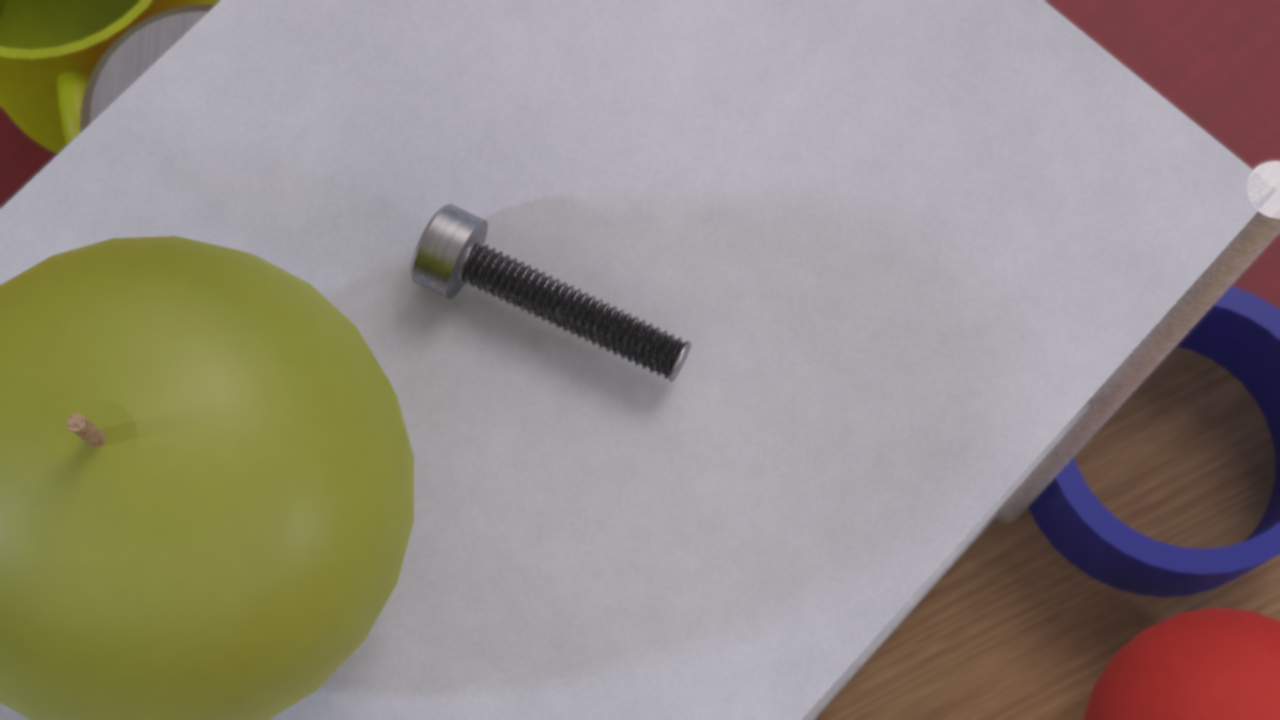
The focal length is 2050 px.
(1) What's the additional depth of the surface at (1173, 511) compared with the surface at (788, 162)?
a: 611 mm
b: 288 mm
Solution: b
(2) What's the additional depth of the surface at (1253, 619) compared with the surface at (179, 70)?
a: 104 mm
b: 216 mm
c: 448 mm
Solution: b
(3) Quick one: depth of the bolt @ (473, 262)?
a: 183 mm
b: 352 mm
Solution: b
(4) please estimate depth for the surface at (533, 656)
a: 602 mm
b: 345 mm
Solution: b
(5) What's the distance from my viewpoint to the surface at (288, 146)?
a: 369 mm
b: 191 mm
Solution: a
